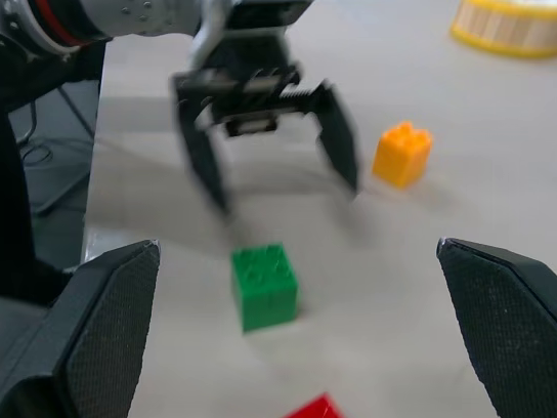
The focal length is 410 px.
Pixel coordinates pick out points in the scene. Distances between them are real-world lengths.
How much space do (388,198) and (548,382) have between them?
0.254 metres

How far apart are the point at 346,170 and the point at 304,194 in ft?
0.161

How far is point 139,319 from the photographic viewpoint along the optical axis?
0.276 ft

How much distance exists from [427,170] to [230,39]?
7.97 inches

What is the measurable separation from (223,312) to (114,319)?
0.165m

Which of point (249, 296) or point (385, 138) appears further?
point (385, 138)

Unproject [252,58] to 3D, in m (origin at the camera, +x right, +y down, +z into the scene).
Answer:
(-0.015, -0.087, 0.234)

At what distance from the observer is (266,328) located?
225 millimetres

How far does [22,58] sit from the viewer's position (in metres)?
0.282

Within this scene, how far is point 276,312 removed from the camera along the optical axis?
0.717ft

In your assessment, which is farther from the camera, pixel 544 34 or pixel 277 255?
pixel 544 34

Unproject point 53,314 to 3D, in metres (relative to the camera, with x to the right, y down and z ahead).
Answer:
(-0.036, 0.017, 0.063)

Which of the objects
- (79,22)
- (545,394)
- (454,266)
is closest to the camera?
(545,394)

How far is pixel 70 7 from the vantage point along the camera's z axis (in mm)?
255

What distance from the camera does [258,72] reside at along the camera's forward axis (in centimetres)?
23.5

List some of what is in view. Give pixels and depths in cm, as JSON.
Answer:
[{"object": "green cube", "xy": [264, 288], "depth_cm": 20.6}]

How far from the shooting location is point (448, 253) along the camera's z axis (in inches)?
3.91

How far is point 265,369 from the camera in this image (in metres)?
0.207
